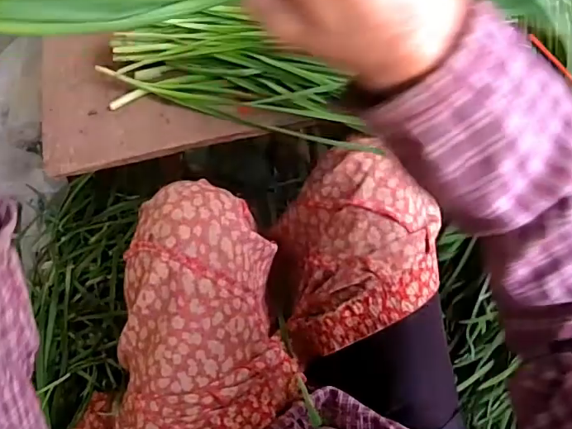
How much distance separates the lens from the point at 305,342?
535 mm

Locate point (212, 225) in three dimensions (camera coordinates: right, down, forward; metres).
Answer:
(-0.065, 0.010, 0.444)

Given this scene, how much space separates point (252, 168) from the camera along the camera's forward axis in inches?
34.39

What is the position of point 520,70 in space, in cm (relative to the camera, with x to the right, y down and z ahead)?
(9.9, -5.7, 18.8)

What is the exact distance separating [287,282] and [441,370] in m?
0.195

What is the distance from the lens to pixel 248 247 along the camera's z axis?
0.471 meters

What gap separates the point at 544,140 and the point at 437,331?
324mm

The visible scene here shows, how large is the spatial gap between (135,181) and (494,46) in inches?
29.61

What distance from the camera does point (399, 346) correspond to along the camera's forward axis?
18.47 inches

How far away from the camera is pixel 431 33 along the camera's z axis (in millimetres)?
175

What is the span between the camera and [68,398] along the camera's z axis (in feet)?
2.066

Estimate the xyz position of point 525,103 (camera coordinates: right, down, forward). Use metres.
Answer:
(0.102, -0.044, 0.193)

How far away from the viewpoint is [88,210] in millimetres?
812

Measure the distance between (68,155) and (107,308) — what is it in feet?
0.916

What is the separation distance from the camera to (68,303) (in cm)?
67.9

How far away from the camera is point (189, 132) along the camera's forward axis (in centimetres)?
50.9
